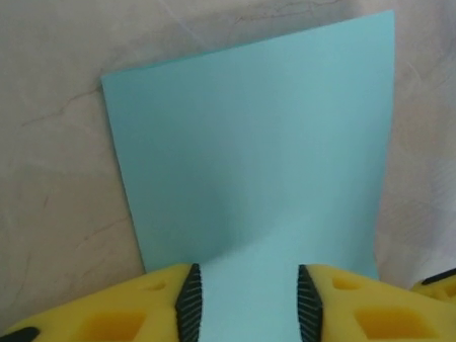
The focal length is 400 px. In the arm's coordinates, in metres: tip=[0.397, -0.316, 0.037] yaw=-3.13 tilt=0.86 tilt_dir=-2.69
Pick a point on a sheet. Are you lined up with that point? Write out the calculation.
Sheet: pixel (251, 133)
Where the gripper would land if lowered vertically: (211, 266)
Gap right in the image ≈ 0.013 m
Gap up in the image ≈ 0.034 m
Image right, in the arm's axes = (cos(yaw), sin(yaw)) = (cos(-3.13), sin(-3.13)) = (-1.000, -0.012)
Image up, in the arm's axes = (-sin(yaw), cos(yaw)) = (0.012, -1.000)
Move = gap right × image right + gap up × image up = 0.013 × (-1.000, -0.012) + 0.034 × (0.012, -1.000) = (-0.013, -0.034) m
Goal = tip + move = (0.397, -0.316) + (-0.013, -0.034) = (0.384, -0.350) m
Distance to move = √((-0.013)² + (-0.034)²) = 0.036 m
Lined up (within 0.02 m)? 0.036 ≥ 0.02, so no
